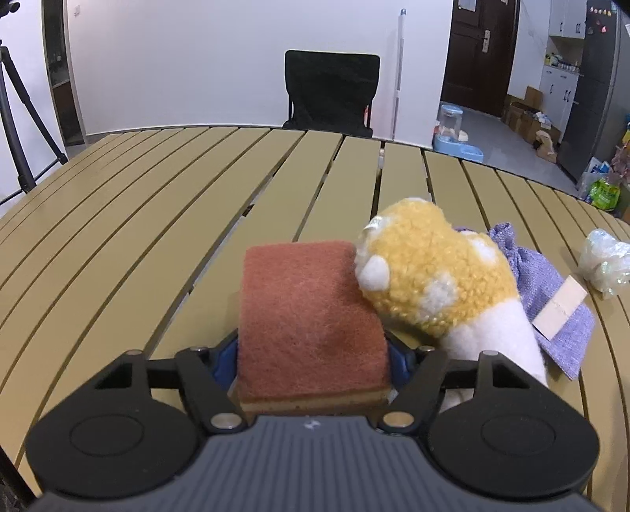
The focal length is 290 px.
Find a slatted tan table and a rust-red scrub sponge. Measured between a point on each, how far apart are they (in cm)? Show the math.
Slatted tan table: at (157, 236), depth ≈ 24.0 cm
Rust-red scrub sponge: at (311, 314), depth ≈ 13.1 cm
Gap in the image plane ≈ 14.9 cm
Depth gap = 24.0 - 13.1 = 10.9 cm
Distance = √(gap in the image plane² + depth gap²) = √(14.9² + 10.9²) = 18.5 cm
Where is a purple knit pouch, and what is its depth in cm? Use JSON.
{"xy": [551, 283], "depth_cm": 18.3}
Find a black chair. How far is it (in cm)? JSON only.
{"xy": [330, 90], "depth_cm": 97.4}
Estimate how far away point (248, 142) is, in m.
0.397
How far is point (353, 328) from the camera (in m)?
0.127
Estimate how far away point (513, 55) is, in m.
2.292
